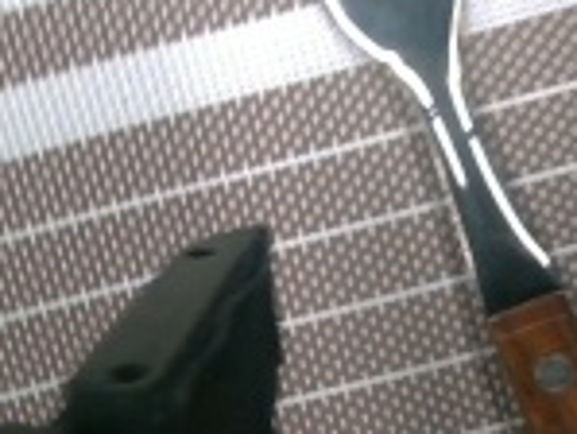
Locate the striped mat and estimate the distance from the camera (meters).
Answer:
(21,13), 0.146 meters

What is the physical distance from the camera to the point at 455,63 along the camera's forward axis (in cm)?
13.2

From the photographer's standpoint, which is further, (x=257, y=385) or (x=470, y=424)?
(x=470, y=424)

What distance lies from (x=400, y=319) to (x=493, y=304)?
0.63 inches

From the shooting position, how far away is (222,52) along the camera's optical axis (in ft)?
0.459

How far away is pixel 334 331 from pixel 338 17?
0.168ft

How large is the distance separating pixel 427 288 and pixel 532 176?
0.99 inches

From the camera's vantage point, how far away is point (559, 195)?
0.432 ft

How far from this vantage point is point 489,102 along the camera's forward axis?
0.133m

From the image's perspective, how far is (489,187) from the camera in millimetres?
133

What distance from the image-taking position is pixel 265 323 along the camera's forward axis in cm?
9.3

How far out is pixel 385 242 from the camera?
0.453 ft

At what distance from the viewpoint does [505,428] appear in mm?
137

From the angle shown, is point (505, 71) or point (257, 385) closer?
point (257, 385)

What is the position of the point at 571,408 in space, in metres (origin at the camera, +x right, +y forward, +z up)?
(0.045, 0.128, -0.031)

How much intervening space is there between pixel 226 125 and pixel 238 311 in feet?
0.202

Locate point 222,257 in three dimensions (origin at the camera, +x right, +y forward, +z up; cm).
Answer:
(-0.6, 9.3, -0.4)
